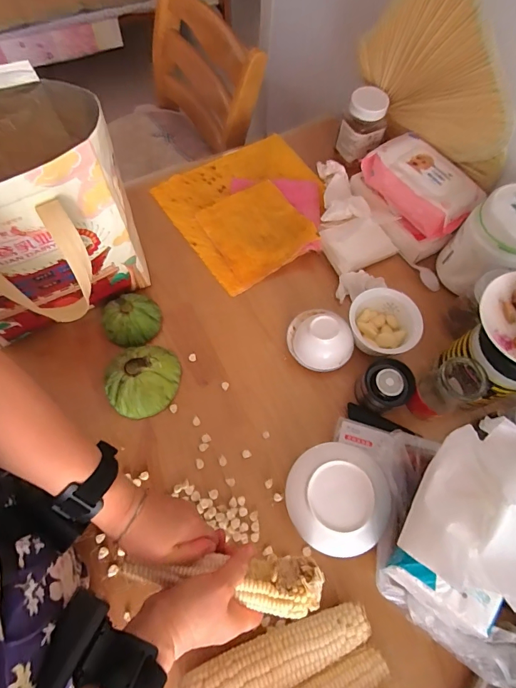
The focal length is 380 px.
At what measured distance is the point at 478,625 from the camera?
334 mm

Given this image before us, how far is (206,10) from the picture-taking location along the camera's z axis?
3.016 feet

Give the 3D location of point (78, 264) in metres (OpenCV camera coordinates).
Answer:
(-0.202, -0.089, 0.424)

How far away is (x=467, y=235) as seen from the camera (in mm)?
550

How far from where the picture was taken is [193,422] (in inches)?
20.68

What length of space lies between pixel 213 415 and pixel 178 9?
3.348ft

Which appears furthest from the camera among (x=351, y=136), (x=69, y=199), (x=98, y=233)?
(x=351, y=136)

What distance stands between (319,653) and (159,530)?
21.9cm

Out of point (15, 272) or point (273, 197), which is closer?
point (15, 272)

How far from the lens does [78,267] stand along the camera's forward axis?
42.6 centimetres

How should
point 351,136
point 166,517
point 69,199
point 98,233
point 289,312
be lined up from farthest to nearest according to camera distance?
point 351,136 > point 289,312 > point 98,233 > point 69,199 > point 166,517

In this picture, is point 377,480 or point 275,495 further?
point 275,495

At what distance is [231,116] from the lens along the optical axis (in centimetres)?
80.5

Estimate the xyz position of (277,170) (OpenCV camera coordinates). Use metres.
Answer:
(0.038, -0.334, 0.722)

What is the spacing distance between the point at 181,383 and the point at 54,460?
0.244 m

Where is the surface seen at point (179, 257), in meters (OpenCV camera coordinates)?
(-0.130, -0.142, 0.620)

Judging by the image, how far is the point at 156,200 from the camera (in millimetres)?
676

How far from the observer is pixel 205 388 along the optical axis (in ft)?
1.797

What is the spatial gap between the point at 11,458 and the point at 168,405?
24.4 centimetres

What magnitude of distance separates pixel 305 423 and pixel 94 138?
431 mm

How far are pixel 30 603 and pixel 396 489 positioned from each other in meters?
0.377

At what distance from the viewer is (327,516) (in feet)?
1.380
